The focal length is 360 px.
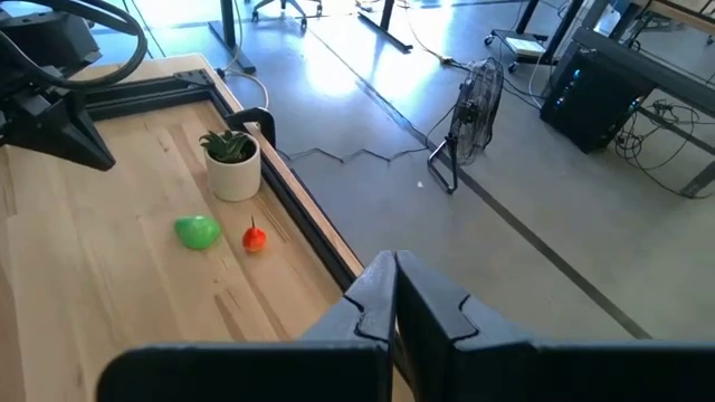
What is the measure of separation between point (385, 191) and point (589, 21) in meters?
2.04

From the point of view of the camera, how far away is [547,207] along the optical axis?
2012mm

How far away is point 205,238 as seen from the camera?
1.548 ft

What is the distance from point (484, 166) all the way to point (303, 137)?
3.561ft

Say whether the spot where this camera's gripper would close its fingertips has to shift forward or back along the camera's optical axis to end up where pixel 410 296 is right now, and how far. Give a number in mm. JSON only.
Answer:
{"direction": "back", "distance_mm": 27}

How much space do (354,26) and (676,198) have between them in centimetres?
280.6

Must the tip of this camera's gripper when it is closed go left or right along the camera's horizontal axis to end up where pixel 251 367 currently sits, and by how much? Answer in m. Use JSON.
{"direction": "left", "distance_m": 0.021}

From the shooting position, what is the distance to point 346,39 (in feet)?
10.05

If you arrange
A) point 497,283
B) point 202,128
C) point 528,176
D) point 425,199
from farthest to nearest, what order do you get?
point 528,176
point 425,199
point 497,283
point 202,128

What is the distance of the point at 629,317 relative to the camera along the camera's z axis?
5.229 ft

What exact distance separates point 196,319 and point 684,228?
267.5 cm

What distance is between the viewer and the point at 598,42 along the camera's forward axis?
2.45 m

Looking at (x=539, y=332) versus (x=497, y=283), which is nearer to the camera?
(x=539, y=332)

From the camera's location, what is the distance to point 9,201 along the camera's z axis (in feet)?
1.55

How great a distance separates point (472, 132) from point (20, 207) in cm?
179.0

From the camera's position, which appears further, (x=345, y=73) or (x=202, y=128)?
(x=345, y=73)

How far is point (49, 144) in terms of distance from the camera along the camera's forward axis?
0.32 meters

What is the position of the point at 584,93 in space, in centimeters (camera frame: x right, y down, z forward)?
(148.5, -73.3, 241.2)

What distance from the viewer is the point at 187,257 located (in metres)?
0.46

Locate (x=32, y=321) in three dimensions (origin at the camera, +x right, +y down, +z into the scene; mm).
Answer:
(-353, 127, 380)

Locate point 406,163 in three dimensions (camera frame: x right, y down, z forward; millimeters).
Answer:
(237, -219, 2058)

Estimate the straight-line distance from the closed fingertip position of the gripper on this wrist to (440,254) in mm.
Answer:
1598

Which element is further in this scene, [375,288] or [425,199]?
[425,199]

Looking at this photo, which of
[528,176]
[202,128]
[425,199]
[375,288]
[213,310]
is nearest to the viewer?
[375,288]

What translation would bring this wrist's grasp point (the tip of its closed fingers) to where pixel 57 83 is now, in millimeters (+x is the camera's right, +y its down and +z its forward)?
(-262, -116, 183)

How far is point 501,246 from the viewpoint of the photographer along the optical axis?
5.751 ft

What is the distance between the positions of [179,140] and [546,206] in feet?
6.39
